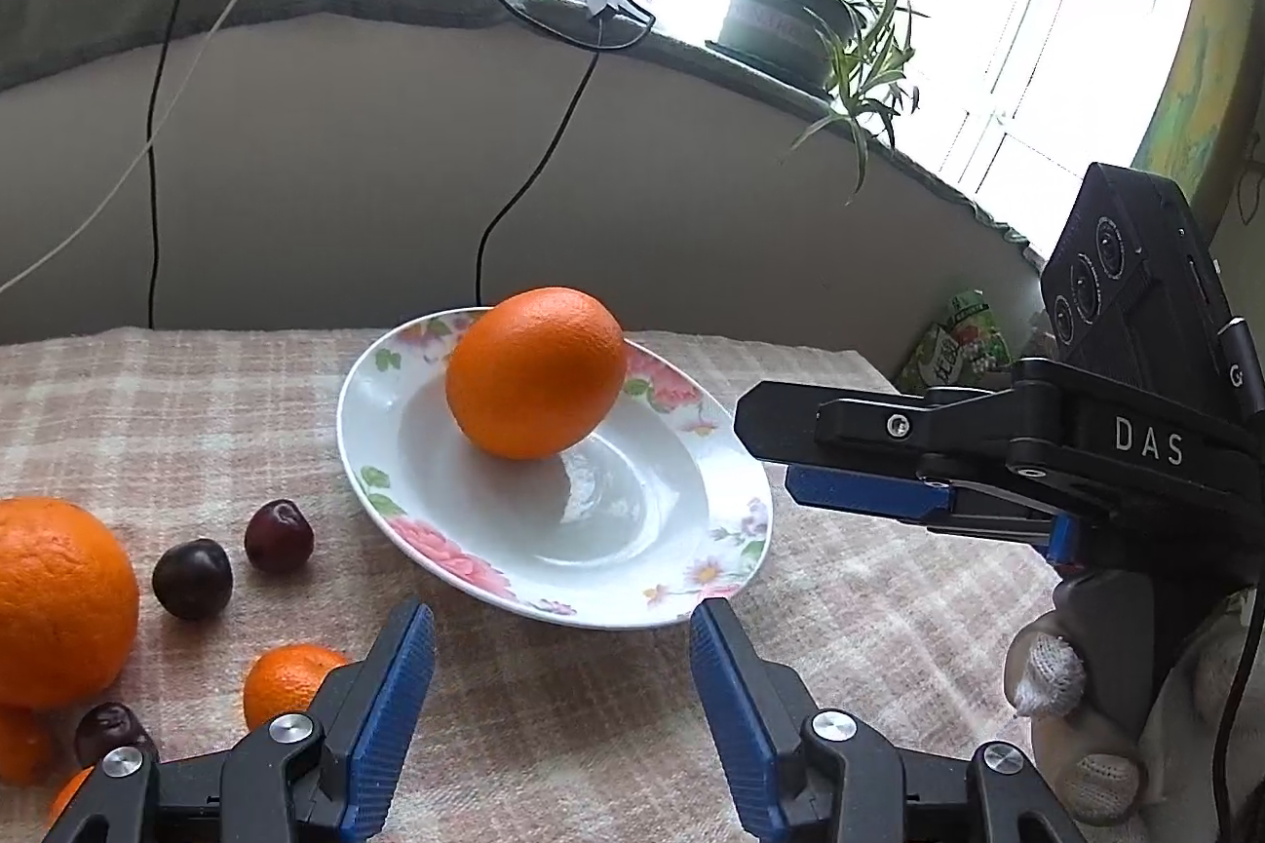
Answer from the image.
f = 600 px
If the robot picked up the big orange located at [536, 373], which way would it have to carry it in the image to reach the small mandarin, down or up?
Down.
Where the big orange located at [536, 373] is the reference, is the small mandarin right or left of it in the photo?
Left.
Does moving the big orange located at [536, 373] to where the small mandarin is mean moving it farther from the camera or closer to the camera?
Closer.
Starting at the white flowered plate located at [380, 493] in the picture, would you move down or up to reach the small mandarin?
Down.
